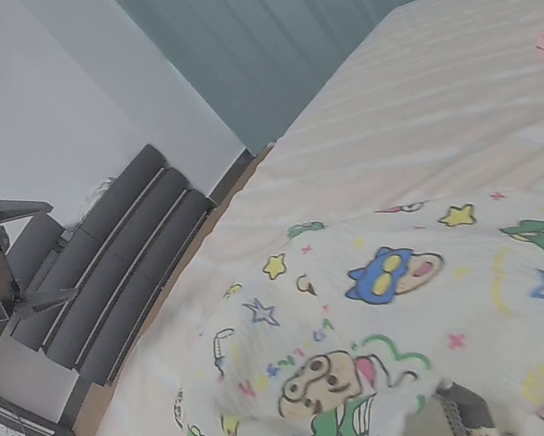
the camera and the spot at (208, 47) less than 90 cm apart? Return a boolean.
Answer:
False
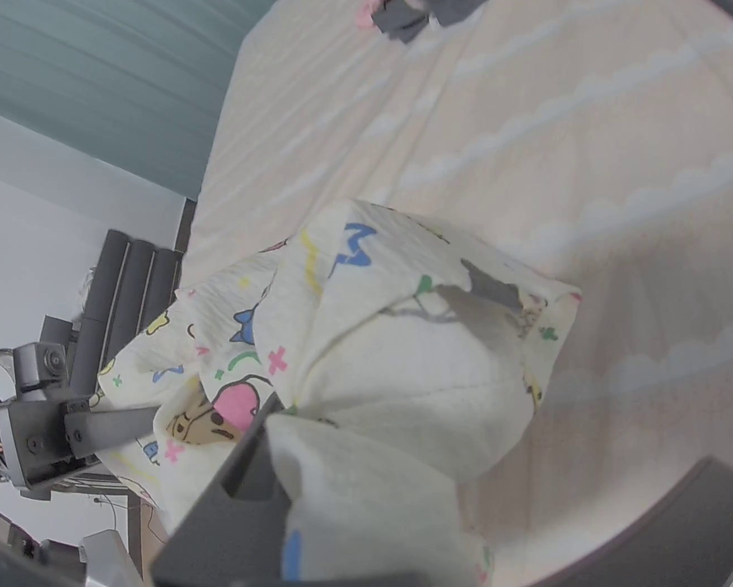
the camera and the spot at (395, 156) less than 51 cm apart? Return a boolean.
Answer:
True
